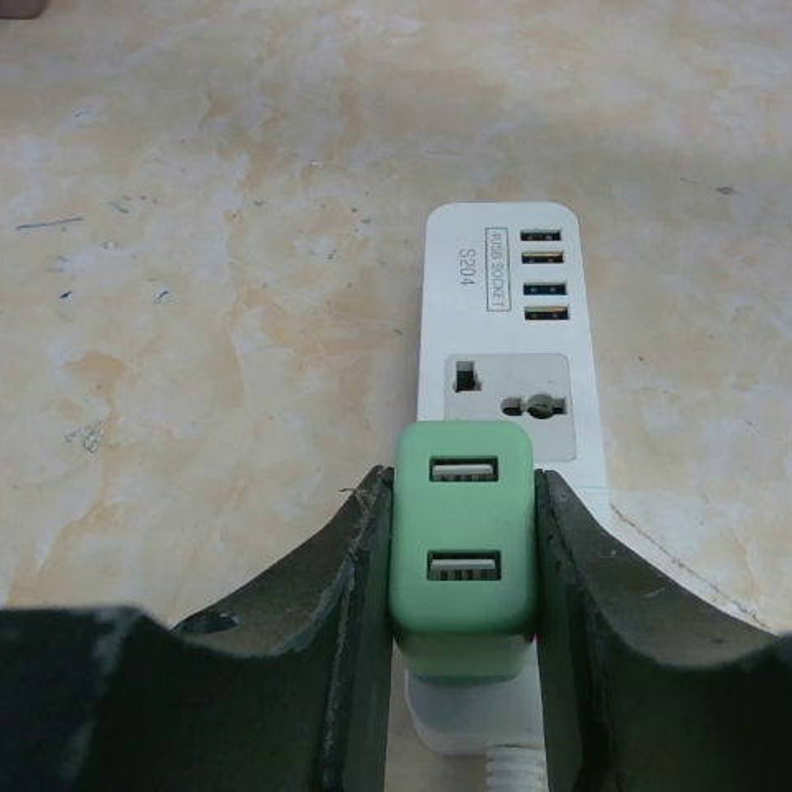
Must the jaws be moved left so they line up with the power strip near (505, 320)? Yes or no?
No
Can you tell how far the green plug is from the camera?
I'd say 12 cm.
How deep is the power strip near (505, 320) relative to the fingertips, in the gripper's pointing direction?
Around 7 cm to go.
